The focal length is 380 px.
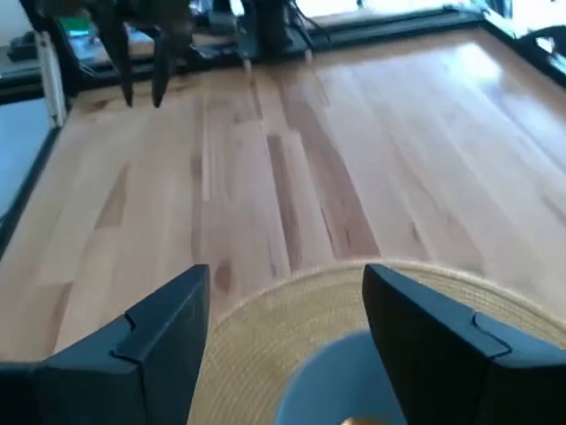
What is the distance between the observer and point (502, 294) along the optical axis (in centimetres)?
33.5

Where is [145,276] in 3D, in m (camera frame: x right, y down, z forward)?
(-0.139, 0.065, 0.376)

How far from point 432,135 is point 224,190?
272mm

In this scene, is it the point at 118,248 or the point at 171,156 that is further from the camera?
the point at 171,156

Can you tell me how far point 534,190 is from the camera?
419 millimetres

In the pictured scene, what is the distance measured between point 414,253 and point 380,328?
0.973ft

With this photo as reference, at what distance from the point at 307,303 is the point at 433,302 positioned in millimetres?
268

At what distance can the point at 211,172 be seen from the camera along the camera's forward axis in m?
0.479

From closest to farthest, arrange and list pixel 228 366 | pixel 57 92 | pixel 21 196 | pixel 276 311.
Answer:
1. pixel 228 366
2. pixel 276 311
3. pixel 21 196
4. pixel 57 92

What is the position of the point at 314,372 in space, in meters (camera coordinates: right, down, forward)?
(0.019, 0.097, 0.234)

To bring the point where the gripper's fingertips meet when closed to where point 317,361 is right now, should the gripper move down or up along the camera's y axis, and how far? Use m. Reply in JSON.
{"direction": "down", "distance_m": 0.072}

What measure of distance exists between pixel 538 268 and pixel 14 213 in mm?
575

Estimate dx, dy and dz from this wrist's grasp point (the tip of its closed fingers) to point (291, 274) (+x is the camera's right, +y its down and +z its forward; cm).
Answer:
(0.5, 4.0, 25.7)

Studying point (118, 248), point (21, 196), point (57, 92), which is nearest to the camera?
point (118, 248)

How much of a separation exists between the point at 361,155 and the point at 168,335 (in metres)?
0.439

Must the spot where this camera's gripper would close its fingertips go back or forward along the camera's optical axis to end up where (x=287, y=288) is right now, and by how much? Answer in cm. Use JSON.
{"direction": "forward", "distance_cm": 24.3}

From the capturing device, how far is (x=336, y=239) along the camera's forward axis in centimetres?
39.3

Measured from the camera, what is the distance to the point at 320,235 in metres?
0.397

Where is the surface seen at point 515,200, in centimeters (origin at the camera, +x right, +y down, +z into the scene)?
(24.1, -1.3, 41.2)

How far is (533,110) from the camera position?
51.6 centimetres

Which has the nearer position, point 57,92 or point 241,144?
point 241,144

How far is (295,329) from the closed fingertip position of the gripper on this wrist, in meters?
0.231

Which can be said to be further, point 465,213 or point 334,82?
point 334,82

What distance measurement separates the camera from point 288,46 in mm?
666

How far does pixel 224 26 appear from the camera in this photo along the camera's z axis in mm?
751

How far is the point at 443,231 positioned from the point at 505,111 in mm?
238

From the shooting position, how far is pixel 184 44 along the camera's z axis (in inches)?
14.69
